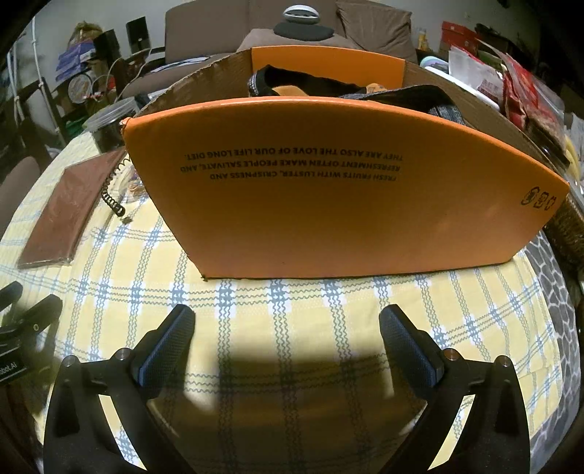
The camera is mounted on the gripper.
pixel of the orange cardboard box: (342, 204)
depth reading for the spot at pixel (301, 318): 10.7 cm
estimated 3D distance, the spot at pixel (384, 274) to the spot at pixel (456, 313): 5.6 cm
